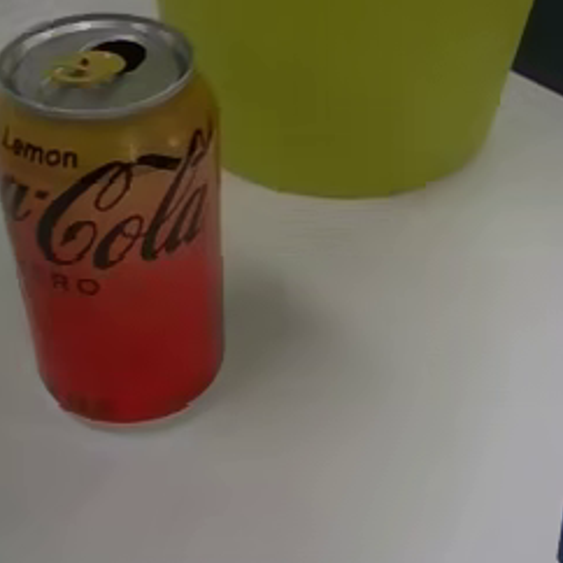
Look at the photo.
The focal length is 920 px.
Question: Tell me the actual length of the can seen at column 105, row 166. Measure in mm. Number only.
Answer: 129

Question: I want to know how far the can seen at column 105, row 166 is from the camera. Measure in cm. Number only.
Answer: 23.4

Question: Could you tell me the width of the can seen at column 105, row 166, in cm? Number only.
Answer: 6.2

